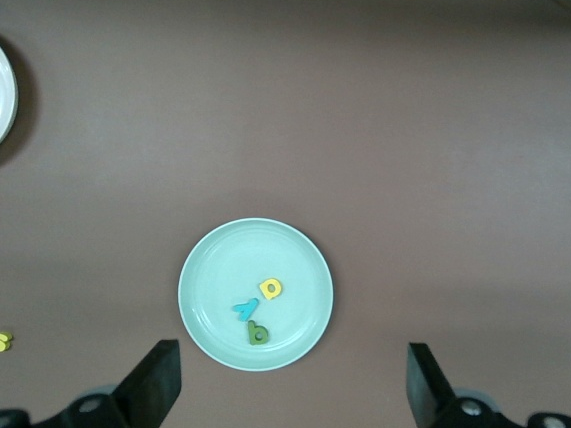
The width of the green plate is 199 mm.
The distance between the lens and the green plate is 516 mm.
